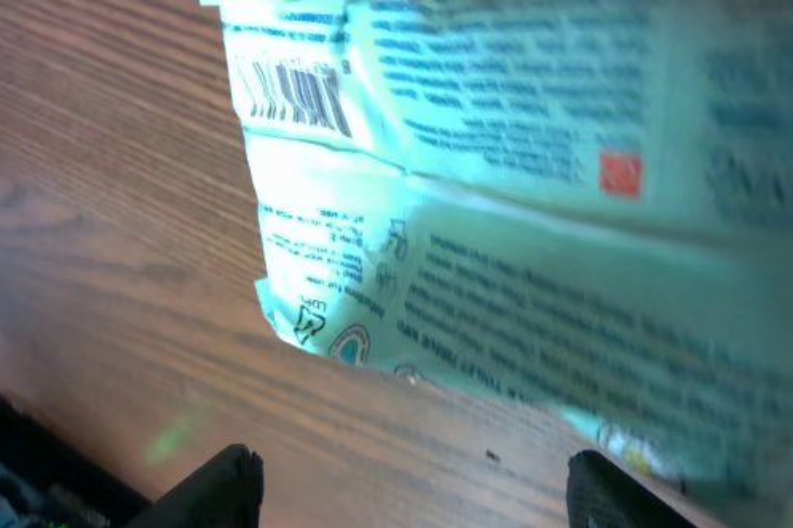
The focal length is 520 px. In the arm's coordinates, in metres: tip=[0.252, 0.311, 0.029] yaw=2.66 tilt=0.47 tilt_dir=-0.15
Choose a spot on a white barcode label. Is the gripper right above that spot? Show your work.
White barcode label: at (291, 86)
Where the gripper would land: (493, 356)
Error right in the picture ≈ -0.032 m
Error up in the picture ≈ 0.062 m
Picture right, in the arm's axes = (cos(yaw), sin(yaw)) = (cos(2.66), sin(2.66)) = (-0.886, 0.463)
Picture up, in the arm's axes = (-sin(yaw), cos(yaw)) = (-0.463, -0.886)
Move = error right × picture right + error up × picture up = -0.032 × (-0.886, 0.463) + 0.062 × (-0.463, -0.886) = (0.000, -0.070) m
New position = tip + move = (0.252, 0.311) + (0.000, -0.070) = (0.252, 0.241) m
Length of the move = √(0.000² + (-0.070)²) = 0.070 m
Lined up (within 0.02 m)? 0.070 ≥ 0.02, so no
